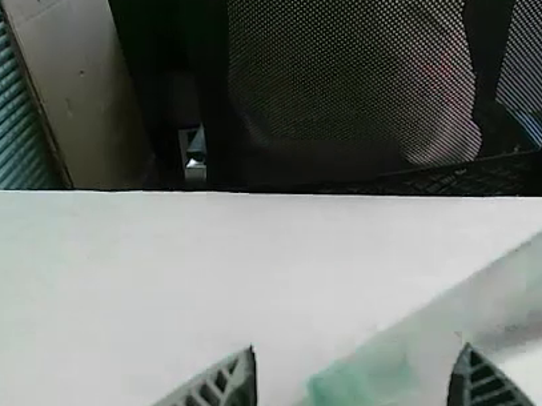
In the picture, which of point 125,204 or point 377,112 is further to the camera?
point 377,112

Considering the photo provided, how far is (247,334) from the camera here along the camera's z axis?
1.122 ft

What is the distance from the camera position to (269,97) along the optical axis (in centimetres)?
68.0

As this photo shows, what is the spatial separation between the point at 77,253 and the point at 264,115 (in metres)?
0.328

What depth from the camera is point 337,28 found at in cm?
61.5

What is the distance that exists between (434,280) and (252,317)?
116 mm

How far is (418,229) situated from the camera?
417mm

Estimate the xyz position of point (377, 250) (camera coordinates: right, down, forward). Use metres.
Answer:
(0.072, 0.032, 0.401)

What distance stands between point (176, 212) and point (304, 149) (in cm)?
28.8

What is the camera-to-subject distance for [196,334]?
34.6 centimetres

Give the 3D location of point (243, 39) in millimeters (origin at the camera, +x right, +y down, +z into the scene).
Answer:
(-29, -169, 641)

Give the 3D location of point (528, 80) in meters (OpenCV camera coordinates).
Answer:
(0.276, -0.131, 0.649)

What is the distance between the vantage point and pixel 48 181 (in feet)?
3.802

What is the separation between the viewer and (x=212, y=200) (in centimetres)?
47.6

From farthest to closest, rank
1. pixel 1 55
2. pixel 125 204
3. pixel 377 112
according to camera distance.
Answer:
pixel 1 55
pixel 377 112
pixel 125 204

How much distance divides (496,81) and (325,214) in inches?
12.53

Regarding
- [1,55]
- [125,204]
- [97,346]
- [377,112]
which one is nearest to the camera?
[97,346]

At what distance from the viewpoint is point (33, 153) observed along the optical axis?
110.5cm

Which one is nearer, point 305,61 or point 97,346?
point 97,346

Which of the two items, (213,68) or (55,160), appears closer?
(213,68)

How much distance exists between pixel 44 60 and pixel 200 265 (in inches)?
33.14

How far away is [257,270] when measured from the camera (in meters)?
0.394

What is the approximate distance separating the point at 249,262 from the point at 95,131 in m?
0.979
